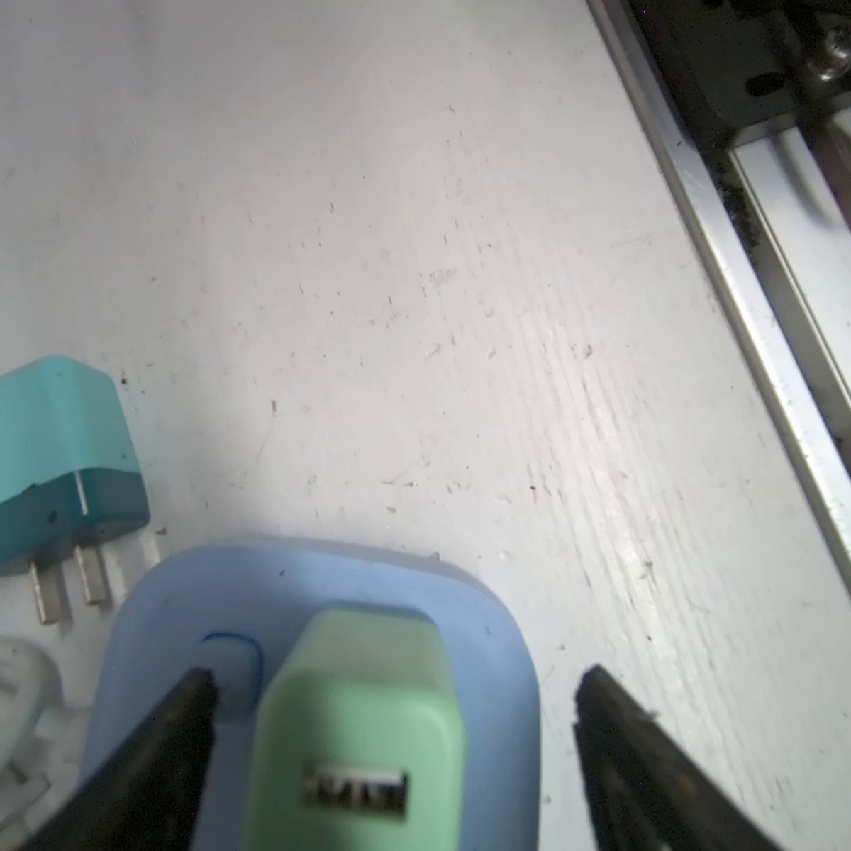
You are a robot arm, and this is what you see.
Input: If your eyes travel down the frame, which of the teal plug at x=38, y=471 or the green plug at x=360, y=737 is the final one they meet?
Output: the green plug
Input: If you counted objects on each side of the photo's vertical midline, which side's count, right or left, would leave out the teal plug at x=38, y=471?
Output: right
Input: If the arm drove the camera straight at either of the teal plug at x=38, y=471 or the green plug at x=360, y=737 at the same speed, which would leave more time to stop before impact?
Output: the teal plug
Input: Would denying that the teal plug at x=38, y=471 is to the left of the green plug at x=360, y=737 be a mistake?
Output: yes
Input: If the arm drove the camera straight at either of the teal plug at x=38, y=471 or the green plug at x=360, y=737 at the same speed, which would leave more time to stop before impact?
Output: the teal plug
